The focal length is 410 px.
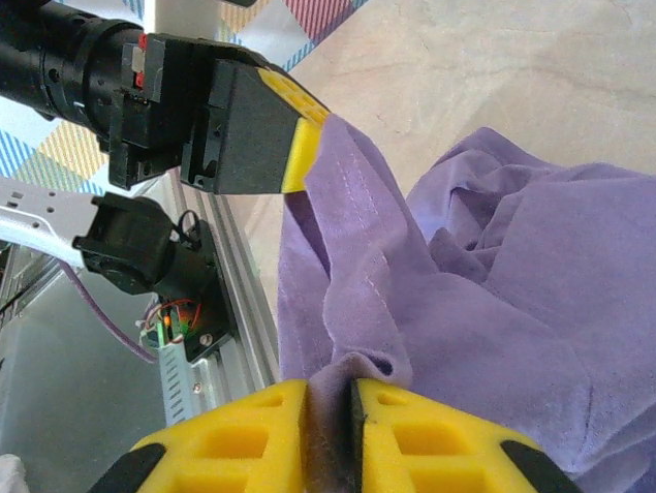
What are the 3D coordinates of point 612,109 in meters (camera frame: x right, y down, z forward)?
(0.225, -0.109, 0.321)

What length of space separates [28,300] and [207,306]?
0.550 m

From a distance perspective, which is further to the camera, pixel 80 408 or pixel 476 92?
pixel 80 408

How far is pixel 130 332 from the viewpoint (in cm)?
54.1

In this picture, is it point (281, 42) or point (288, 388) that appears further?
point (281, 42)

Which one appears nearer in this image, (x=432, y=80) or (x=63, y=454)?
(x=432, y=80)

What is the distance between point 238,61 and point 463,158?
196mm

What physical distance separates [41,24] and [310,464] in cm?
21.7

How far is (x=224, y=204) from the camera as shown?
0.557 metres

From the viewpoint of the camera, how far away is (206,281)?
18.76 inches

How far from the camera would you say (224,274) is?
482mm

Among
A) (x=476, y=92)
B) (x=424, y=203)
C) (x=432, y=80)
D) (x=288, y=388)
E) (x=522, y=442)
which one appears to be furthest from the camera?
(x=432, y=80)

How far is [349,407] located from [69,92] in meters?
0.197

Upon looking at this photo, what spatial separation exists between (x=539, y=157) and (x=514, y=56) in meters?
0.131

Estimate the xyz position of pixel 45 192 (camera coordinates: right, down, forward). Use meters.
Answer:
(-0.266, -0.051, 0.377)

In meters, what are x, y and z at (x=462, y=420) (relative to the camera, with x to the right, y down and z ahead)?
(0.023, 0.030, 0.071)

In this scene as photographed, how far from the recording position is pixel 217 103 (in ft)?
0.586

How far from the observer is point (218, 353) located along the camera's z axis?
1.429 feet

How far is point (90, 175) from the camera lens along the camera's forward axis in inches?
26.64

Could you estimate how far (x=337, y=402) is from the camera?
81mm

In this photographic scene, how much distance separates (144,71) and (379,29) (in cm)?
47.4

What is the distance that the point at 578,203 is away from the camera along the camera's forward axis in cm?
19.6

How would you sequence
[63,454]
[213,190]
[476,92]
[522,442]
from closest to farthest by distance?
[522,442], [213,190], [476,92], [63,454]
